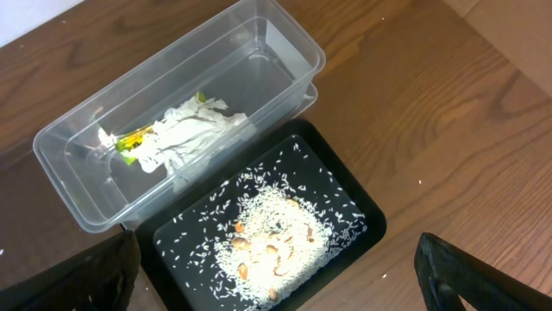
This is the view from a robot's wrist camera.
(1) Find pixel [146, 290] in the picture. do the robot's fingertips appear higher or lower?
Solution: higher
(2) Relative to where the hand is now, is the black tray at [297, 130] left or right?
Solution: right
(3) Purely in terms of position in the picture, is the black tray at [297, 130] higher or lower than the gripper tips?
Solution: higher
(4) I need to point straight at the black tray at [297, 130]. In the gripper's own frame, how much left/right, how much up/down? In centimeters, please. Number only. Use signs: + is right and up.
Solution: 3.3, -6.7
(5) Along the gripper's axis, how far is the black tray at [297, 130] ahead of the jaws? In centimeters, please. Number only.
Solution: 31.3
